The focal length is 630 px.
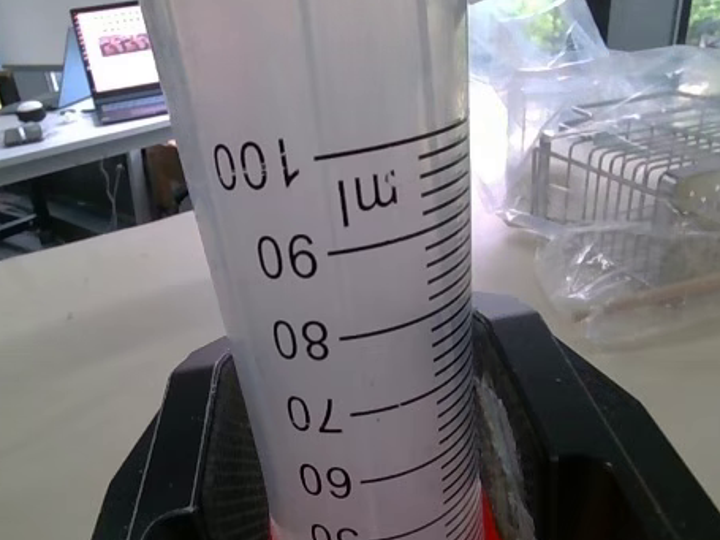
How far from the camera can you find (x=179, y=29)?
0.065m

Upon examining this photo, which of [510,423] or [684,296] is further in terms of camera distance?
[684,296]

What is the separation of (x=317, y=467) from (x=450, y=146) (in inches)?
1.67

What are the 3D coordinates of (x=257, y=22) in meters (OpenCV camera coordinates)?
(-0.010, -0.024, 0.062)

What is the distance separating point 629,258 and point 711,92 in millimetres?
147

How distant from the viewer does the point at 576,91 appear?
45.2 centimetres

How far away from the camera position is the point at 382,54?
0.065 meters

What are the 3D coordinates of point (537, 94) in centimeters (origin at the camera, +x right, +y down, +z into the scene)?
(12.3, -12.2, 45.7)

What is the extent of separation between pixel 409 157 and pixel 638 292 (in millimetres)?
306

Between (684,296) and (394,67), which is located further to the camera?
(684,296)

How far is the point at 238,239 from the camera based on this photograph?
0.070m

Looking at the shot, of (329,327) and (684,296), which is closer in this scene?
(329,327)

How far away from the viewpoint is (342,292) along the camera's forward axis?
0.069 meters

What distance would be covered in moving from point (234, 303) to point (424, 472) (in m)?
0.034

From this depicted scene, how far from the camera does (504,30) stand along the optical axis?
477mm

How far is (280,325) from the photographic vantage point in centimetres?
7.1

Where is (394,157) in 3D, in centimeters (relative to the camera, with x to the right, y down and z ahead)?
(0.3, -1.2, 6.7)

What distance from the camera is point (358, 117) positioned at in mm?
65

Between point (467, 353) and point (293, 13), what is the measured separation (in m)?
0.046

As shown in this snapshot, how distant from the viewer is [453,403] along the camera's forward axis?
8.1cm
